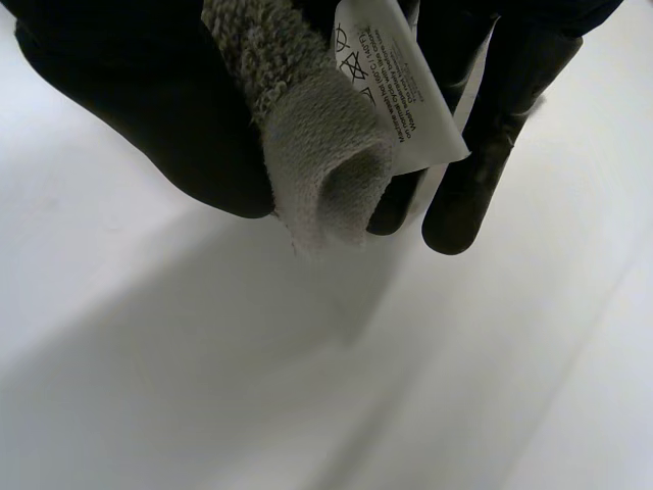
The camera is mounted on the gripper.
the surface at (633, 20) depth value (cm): 46.7
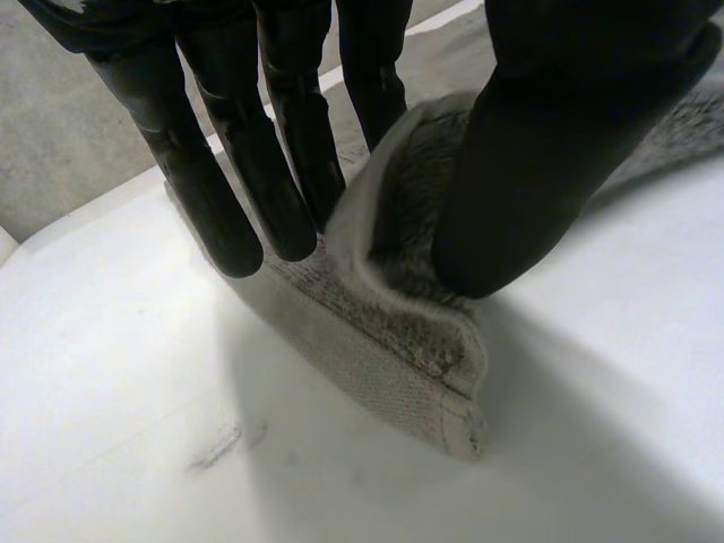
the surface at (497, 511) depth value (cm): 9.5
